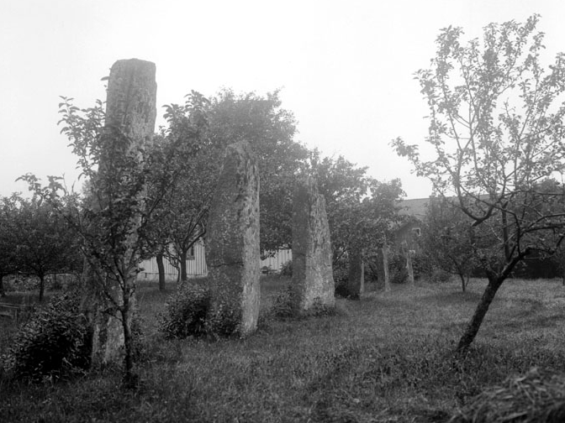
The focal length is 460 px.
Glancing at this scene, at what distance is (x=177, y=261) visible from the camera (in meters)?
23.8

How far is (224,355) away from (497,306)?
10656 mm

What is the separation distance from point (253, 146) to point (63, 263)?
11.0 metres

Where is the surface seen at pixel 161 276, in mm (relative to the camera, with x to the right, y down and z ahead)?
(-5952, 3189, 22228)

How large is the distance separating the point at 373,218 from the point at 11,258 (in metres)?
14.7

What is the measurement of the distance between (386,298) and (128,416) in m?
14.1

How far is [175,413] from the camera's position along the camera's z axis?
5277 millimetres

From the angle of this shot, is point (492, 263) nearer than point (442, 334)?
No

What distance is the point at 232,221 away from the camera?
33.5 ft

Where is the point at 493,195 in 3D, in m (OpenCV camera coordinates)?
(3.80, -0.30, 8.26)

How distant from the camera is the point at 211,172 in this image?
20.1 meters

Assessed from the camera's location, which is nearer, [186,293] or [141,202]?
[141,202]

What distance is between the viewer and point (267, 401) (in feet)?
18.5

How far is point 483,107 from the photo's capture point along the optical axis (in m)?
8.36

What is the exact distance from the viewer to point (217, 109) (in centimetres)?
2471

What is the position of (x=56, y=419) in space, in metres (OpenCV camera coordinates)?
(-2.61, 2.41, 5.24)

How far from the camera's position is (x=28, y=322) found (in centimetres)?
762

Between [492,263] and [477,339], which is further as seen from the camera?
[492,263]

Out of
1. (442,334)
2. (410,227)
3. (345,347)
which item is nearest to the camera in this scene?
(345,347)

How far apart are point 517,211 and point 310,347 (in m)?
5.34

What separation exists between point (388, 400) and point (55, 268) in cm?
1506

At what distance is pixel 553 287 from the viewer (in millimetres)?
21871

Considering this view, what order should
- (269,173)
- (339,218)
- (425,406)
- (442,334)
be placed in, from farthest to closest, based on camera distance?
(269,173) → (339,218) → (442,334) → (425,406)
